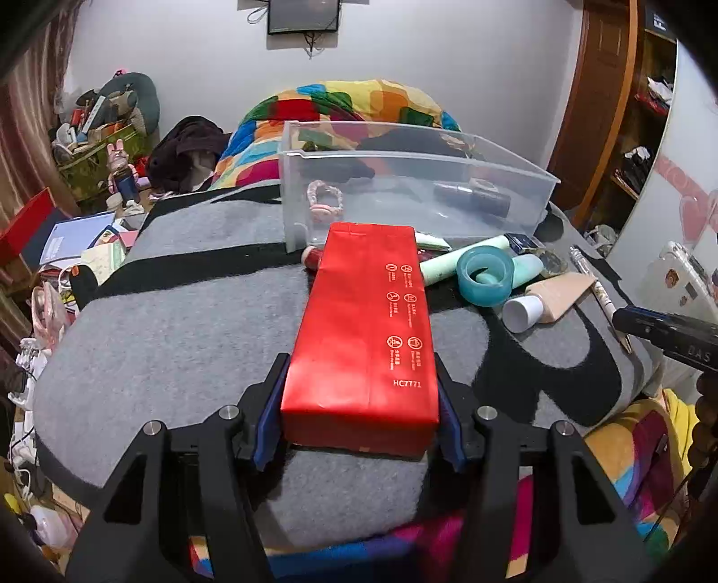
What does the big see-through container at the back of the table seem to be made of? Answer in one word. Plastic
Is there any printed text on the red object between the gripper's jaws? Yes, there is printed text on it.
If I'm looking through this camera, how far away is the teal tape roll at <486, 276> in cm? No need to be exact. 17
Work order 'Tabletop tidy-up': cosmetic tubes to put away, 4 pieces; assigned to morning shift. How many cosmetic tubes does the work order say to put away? 4 pieces
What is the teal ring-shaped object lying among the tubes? A roll of tape
Between point <295, 450> and the grey blanket at <180, 340>, which is further from where the shot was taken? grey blanket at <180, 340>
